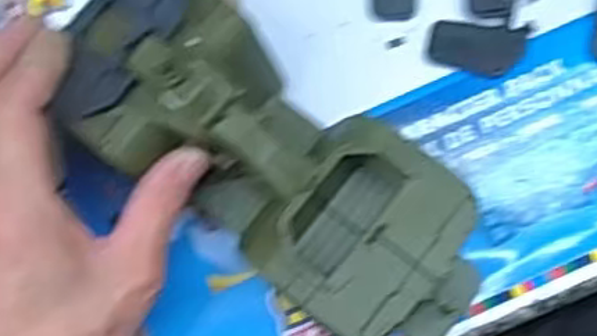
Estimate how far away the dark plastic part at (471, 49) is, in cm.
39.6
